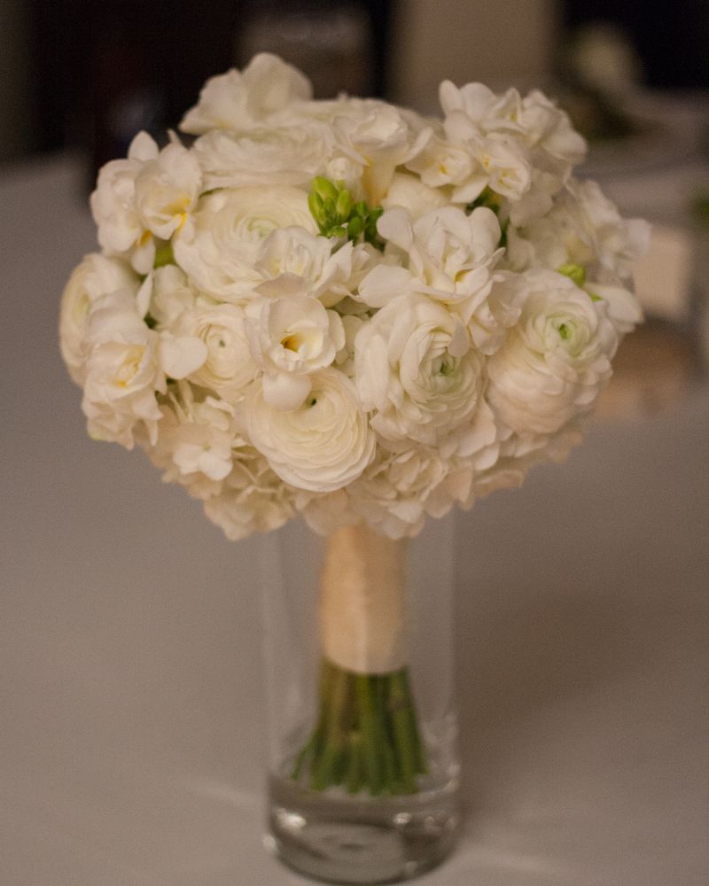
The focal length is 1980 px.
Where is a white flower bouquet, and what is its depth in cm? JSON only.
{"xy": [347, 310], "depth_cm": 74.7}
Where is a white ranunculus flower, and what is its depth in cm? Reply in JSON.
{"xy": [551, 358], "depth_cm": 73.8}
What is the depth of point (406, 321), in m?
0.72
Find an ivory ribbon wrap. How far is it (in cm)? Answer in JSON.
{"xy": [364, 602], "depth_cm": 82.4}
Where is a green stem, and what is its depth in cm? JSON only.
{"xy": [363, 734], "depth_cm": 83.2}
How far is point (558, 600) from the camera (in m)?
1.06
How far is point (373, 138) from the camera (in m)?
0.75
